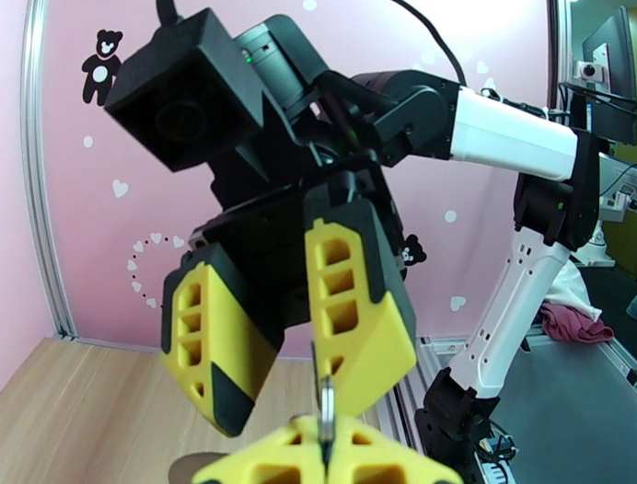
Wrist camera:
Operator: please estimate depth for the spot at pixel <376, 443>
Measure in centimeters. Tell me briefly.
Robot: That's 7.5 centimeters.
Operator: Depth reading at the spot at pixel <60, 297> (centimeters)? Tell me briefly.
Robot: About 70.6 centimeters.
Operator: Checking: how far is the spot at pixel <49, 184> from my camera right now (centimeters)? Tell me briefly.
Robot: Somewhere near 63.5 centimeters.
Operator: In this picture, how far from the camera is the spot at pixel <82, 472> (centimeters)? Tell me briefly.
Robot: That's 37.9 centimeters.
